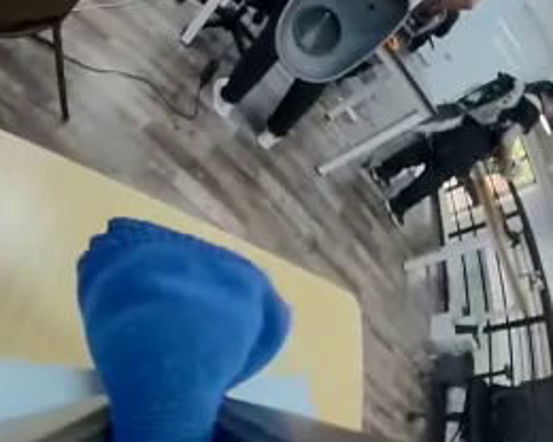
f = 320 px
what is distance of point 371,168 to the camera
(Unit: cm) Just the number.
287.1
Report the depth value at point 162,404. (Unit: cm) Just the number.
6.6
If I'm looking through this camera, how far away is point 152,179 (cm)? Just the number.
117.8
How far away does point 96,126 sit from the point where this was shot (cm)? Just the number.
107.4
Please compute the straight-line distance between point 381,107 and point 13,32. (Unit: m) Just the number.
3.886
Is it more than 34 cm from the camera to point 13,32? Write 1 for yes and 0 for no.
1
